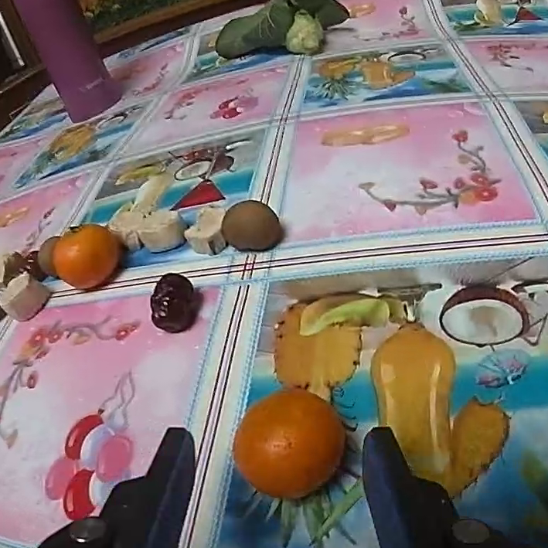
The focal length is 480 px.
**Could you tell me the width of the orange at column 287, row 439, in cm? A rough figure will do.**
3 centimetres

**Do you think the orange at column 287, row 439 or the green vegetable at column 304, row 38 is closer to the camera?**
the orange

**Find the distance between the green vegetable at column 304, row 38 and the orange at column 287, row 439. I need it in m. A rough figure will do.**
0.40 metres

